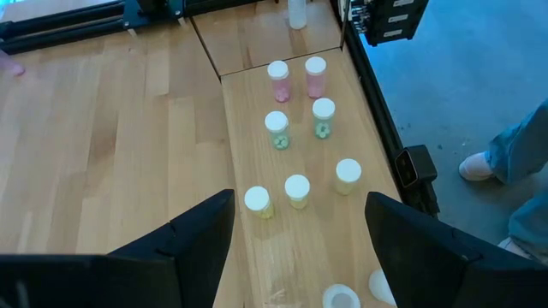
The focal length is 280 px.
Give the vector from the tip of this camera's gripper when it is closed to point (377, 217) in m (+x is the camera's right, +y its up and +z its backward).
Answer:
(0.025, -0.002, 0.014)

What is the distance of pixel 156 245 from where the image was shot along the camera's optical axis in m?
0.063

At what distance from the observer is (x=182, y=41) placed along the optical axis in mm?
553

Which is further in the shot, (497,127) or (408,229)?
(497,127)

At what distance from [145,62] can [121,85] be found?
0.063 metres

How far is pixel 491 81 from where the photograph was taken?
1.374 metres

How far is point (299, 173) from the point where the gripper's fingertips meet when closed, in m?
0.257

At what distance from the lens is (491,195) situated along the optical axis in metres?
1.154

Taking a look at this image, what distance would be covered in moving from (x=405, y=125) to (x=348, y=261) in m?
1.176

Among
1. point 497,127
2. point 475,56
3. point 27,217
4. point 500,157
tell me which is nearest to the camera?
point 27,217

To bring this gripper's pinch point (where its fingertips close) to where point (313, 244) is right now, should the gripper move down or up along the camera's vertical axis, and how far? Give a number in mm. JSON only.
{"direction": "down", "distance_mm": 85}

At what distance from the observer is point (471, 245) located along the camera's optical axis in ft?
0.210

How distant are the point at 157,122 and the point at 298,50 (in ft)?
0.936

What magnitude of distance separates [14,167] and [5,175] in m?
0.018

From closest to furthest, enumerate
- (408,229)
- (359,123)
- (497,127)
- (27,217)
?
(408,229)
(359,123)
(27,217)
(497,127)

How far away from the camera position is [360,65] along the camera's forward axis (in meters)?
0.479

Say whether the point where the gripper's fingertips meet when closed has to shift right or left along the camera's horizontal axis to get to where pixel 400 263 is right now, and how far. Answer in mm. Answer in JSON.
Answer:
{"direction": "right", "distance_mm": 26}

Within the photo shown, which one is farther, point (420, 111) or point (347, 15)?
point (420, 111)

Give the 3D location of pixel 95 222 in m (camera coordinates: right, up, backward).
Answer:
(-0.277, -0.100, -0.419)

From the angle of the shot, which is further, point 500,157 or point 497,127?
point 497,127

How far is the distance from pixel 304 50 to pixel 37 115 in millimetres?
517

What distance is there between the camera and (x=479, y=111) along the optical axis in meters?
1.317

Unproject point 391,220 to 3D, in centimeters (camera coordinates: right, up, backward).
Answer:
(3.6, -2.0, -8.5)

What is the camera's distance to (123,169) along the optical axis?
1.475ft

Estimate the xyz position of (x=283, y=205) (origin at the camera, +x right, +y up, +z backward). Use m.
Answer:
(0.009, -0.063, -0.351)

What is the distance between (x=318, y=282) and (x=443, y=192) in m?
1.101

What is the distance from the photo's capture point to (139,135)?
0.473 m
